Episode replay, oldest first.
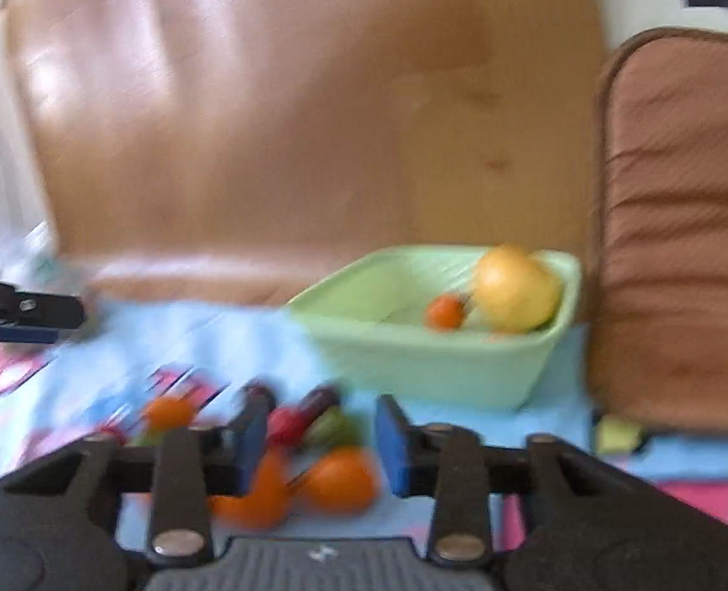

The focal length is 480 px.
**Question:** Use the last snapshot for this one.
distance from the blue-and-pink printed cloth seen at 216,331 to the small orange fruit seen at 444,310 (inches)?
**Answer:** Approx. 8.0 inches

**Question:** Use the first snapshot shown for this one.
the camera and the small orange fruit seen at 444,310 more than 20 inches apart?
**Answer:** Nope

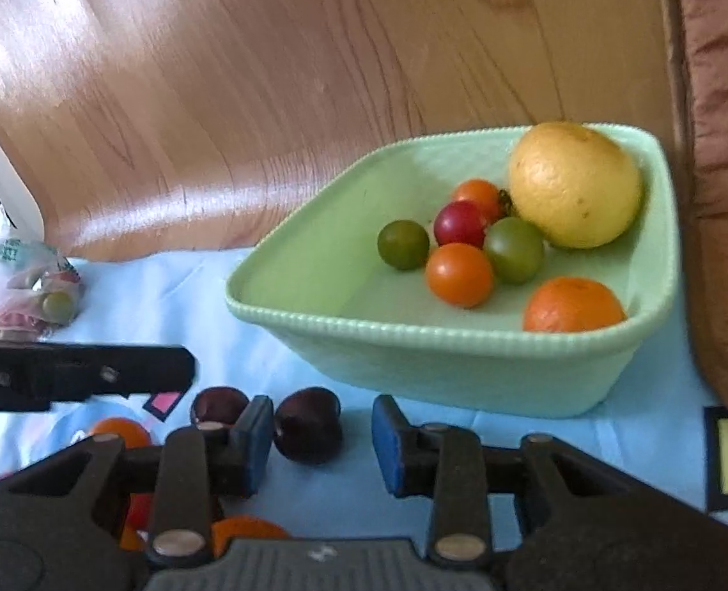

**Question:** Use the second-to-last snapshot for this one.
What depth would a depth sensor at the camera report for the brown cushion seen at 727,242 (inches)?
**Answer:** Approx. 11.1 inches

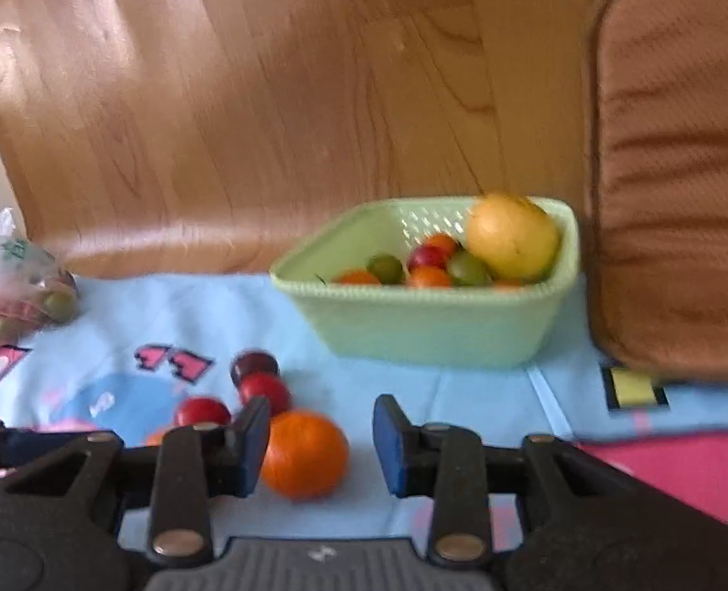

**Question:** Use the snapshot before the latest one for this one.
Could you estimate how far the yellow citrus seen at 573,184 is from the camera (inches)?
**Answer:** Approx. 7.2 inches

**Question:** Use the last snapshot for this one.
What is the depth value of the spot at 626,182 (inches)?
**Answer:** Approx. 12.1 inches

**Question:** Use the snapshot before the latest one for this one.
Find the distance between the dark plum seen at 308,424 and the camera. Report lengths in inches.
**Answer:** Approx. 6.4 inches

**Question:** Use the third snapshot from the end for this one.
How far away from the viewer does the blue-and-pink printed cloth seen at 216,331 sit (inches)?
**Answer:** Approx. 15.9 inches

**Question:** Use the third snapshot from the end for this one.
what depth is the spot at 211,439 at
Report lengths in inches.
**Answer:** Approx. 3.7 inches

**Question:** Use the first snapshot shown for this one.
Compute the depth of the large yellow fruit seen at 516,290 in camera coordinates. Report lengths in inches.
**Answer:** Approx. 12.1 inches

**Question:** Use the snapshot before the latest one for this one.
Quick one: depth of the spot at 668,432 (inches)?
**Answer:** Approx. 5.1 inches

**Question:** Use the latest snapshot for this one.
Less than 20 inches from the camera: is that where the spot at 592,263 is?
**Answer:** Yep

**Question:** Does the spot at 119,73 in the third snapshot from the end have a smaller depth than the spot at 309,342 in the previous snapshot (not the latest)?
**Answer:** Nope

